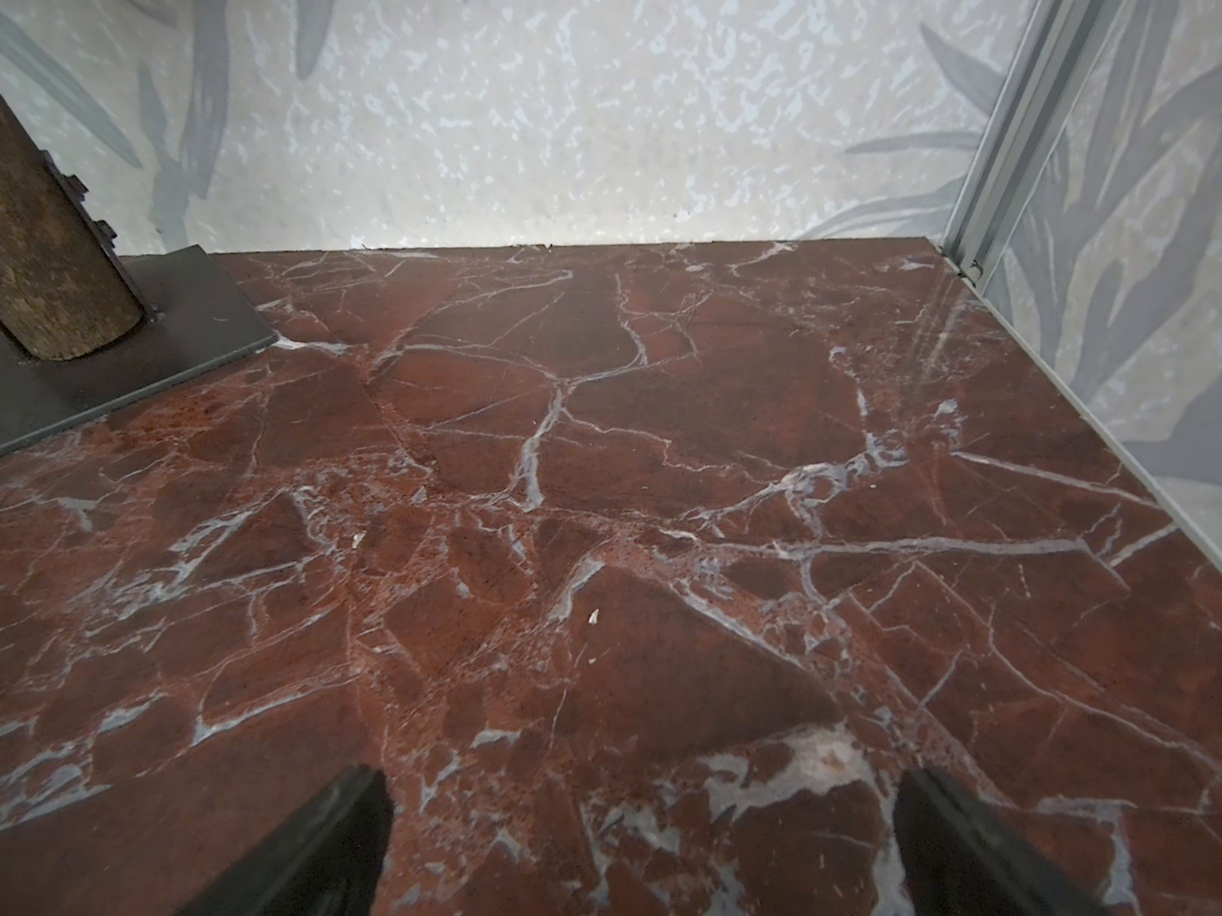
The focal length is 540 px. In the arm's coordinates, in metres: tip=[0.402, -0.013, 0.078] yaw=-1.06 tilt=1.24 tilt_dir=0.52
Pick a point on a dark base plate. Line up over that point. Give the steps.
Dark base plate: at (7, 415)
Where the gripper would land: (644, 877)
Offset right in the picture ~ -0.310 m
Offset up in the picture ~ 0.168 m
Picture right, in the arm's axes = (cos(yaw), sin(yaw)) = (cos(-1.06), sin(-1.06)) = (0.489, -0.872)
Picture up, in the arm's axes = (-sin(yaw), cos(yaw)) = (0.872, 0.489)
Move = offset right * picture right + offset up * picture up = -0.310 * (0.489, -0.872) + 0.168 * (0.872, 0.489) = (-0.005, 0.352) m
Target = tip + move = (0.402, -0.013) + (-0.005, 0.352) = (0.397, 0.339) m
Length of the move = sqrt((-0.005)**2 + 0.352**2) = 0.352 m
Lined up already (within 0.02 m)? 0.352 >= 0.02, so no
